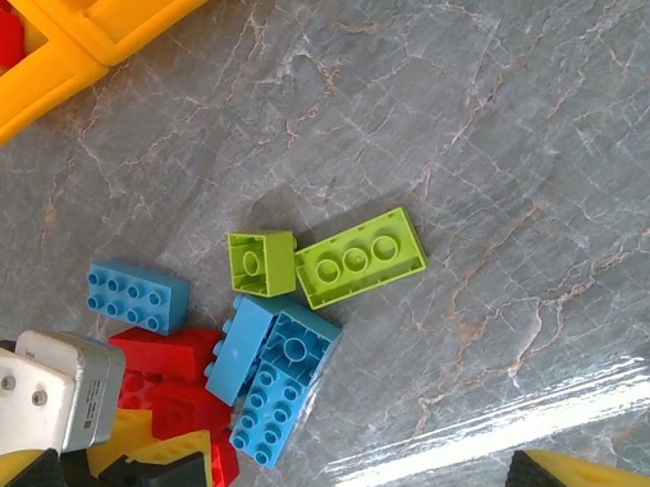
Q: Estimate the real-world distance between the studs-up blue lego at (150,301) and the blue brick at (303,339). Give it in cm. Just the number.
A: 10.1
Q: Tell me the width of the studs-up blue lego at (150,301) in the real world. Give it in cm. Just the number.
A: 3.4
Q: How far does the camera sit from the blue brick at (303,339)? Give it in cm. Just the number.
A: 26.3
